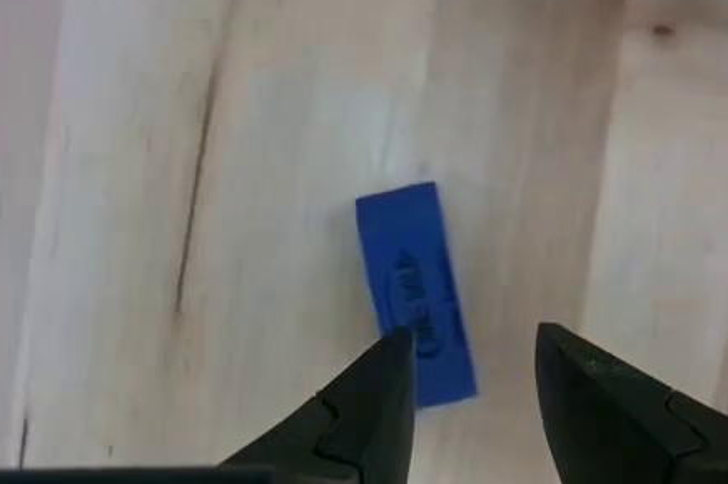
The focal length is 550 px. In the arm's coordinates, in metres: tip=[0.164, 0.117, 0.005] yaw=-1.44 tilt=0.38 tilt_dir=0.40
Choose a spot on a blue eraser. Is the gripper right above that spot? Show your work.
Blue eraser: at (399, 214)
Where the gripper would land: (484, 346)
Error right in the picture ~ -0.017 m
Error up in the picture ~ 0.029 m
Picture right, in the arm's axes = (cos(yaw), sin(yaw)) = (cos(-1.44), sin(-1.44)) = (0.130, -0.991)
Picture up, in the arm's axes = (-sin(yaw), cos(yaw)) = (0.991, 0.130)
Move = error right * picture right + error up * picture up = -0.017 * (0.130, -0.991) + 0.029 * (0.991, 0.130) = (0.027, 0.021) m
New position = tip + move = (0.164, 0.117) + (0.027, 0.021) = (0.191, 0.138) m
Length of the move = sqrt(0.027**2 + 0.021**2) = 0.034 m
Lined up (within 0.02 m)? 0.034 >= 0.02, so no
